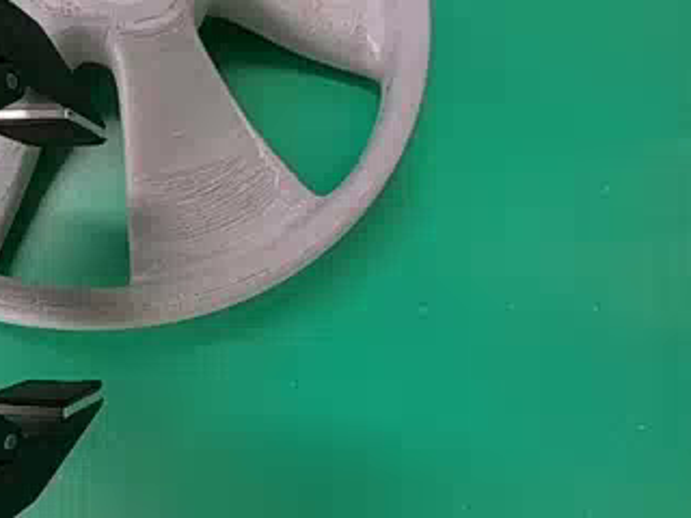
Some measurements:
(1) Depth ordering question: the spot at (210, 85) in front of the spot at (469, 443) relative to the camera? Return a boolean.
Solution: True
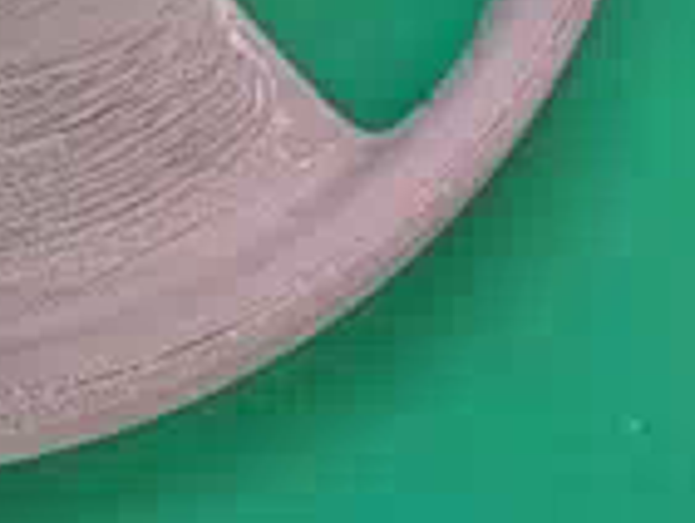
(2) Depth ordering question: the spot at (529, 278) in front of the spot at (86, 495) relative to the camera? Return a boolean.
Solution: False
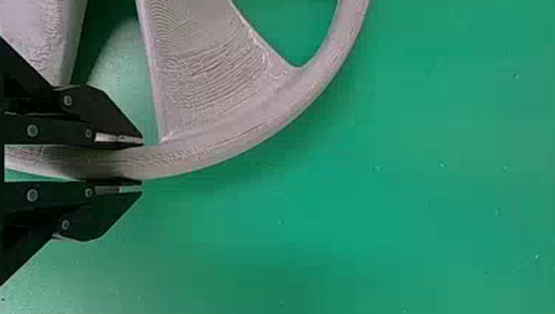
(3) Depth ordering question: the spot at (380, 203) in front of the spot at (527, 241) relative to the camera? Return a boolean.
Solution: True
